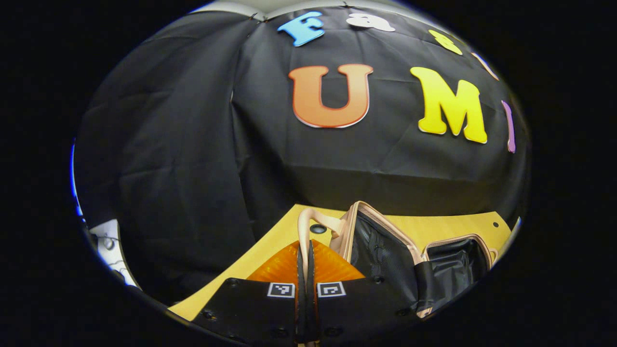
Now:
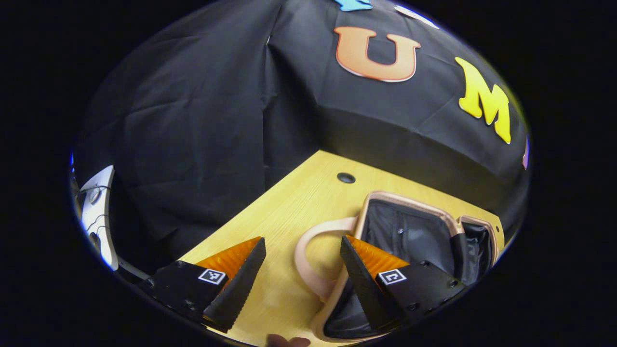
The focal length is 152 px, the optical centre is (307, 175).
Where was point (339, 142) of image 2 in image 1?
[310, 195]
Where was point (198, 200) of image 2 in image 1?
[198, 253]
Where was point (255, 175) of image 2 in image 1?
[243, 229]
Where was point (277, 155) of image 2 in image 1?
[259, 210]
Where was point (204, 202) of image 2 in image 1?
[203, 254]
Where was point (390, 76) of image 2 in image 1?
[345, 121]
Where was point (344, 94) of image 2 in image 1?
[306, 150]
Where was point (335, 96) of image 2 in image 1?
[298, 153]
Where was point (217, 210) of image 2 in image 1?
[215, 261]
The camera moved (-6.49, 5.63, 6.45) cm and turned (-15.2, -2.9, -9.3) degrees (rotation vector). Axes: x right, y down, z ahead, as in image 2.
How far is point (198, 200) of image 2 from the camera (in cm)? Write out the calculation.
Match in image 1: (198, 253)
Lens distortion: too large to triangulate
Depth by eye: about 47.8 cm
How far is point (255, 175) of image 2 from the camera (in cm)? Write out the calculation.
Match in image 1: (243, 229)
Lens distortion: too large to triangulate
Depth by eye: about 56.4 cm
